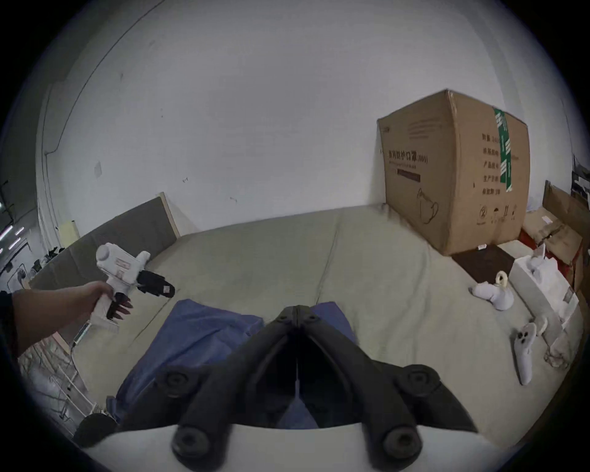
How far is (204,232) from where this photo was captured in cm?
112.3

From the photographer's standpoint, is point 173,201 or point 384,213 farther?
point 173,201

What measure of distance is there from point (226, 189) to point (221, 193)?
46mm

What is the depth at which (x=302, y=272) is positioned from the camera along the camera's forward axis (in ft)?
1.681

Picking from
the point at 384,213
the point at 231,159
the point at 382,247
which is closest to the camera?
the point at 382,247

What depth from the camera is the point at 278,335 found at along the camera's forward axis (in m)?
0.078

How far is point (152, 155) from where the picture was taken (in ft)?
3.104

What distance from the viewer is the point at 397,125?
57.1cm

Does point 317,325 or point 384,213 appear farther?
point 384,213

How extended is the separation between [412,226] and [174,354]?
906 mm

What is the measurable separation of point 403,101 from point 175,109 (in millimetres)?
1446

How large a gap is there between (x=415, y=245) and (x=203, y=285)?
73.5 cm

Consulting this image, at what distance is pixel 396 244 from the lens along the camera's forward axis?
0.535 m

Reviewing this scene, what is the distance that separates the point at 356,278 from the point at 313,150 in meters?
0.736

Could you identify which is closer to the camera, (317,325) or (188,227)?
(317,325)

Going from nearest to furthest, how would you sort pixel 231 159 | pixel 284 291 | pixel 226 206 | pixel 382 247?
1. pixel 284 291
2. pixel 382 247
3. pixel 231 159
4. pixel 226 206

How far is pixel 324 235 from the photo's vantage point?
0.700 metres

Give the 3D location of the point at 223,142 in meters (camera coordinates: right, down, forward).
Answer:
(-0.432, -0.568, 0.898)

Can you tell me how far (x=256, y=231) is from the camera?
0.907 metres

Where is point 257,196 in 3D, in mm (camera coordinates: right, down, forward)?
(-231, -241, 1032)

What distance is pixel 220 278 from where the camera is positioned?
0.558m

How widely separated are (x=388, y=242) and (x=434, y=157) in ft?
1.086

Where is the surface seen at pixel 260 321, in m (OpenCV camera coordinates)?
(-0.080, 0.195, 0.366)
